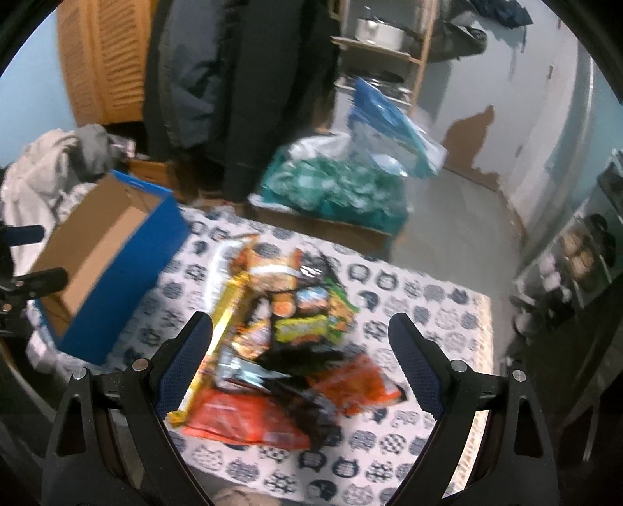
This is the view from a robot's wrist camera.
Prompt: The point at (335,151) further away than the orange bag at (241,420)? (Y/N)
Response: Y

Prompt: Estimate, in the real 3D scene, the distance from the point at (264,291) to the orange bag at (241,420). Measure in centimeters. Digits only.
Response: 17.7

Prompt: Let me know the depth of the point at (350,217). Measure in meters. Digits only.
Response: 0.540

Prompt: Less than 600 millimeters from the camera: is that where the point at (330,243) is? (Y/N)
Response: Y

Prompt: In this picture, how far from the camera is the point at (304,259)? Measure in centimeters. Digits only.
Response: 38.4

